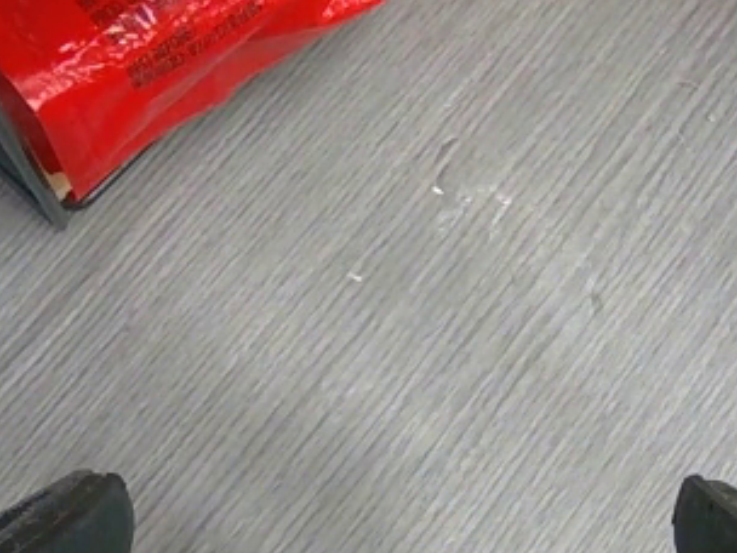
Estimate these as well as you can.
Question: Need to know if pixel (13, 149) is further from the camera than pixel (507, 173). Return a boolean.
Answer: False

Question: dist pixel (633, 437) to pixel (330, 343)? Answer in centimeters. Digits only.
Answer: 9.4

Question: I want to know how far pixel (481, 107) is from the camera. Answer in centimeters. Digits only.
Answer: 28.1

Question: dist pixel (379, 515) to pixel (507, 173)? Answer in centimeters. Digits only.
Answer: 10.5

